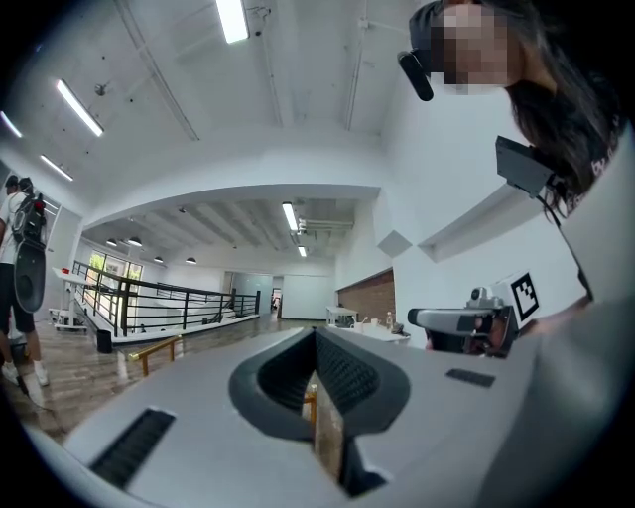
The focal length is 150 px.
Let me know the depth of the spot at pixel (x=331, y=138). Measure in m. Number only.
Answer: 1.60
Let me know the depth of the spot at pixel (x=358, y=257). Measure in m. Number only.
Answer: 3.01
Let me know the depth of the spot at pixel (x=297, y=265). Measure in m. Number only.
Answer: 6.45
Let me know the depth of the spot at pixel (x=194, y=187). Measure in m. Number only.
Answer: 1.47
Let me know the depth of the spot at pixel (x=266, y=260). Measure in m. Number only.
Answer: 6.44
